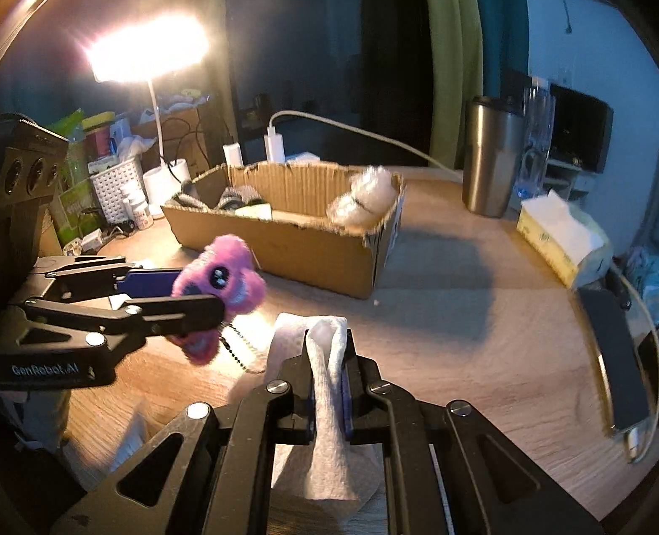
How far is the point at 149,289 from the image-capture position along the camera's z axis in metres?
0.131

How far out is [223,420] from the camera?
0.215 feet

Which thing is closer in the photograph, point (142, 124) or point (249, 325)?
point (249, 325)

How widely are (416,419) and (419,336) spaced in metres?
0.127

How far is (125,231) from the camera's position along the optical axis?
13.47 inches

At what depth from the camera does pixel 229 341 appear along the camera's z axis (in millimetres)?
190

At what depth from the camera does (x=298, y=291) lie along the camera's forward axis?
23.1 cm

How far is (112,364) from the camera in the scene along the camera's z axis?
0.067 metres

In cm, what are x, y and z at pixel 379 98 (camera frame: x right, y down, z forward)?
(17.6, -58.3, 74.6)

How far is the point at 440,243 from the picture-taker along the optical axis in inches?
10.72

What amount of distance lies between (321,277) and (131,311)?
154 mm

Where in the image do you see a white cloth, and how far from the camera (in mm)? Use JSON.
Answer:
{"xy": [326, 372], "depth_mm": 89}

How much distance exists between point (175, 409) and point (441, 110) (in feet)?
3.198

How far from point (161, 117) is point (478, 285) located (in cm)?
57.6

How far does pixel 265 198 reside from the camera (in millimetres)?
343

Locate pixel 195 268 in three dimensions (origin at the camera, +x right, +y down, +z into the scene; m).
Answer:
(-0.072, 0.001, 0.126)

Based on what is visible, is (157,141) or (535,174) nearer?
(535,174)

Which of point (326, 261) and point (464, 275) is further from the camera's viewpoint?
point (464, 275)
